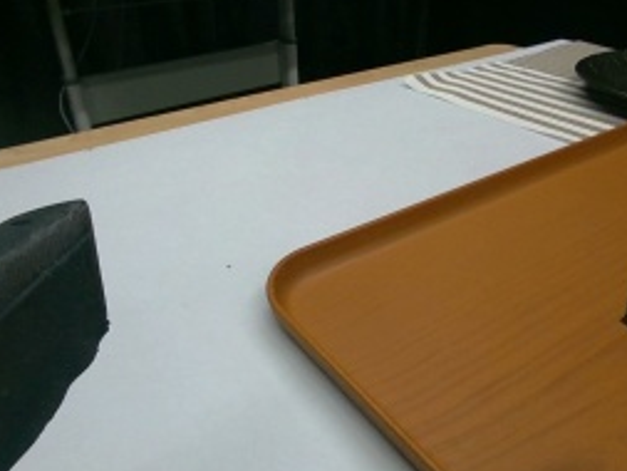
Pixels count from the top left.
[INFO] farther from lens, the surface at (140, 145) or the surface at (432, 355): the surface at (140, 145)
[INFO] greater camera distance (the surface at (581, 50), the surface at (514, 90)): the surface at (581, 50)
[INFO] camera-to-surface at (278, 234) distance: 12.0 in
